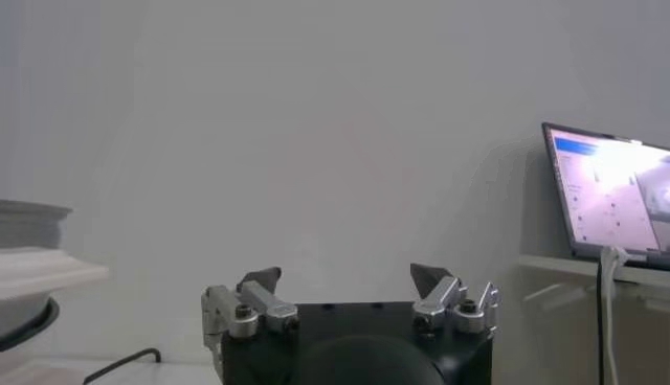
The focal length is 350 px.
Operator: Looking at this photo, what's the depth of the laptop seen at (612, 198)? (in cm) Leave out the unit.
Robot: 59.2
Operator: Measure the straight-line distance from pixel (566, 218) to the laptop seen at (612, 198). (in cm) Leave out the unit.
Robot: 11.5
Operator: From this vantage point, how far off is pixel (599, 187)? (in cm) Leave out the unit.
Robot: 59.5
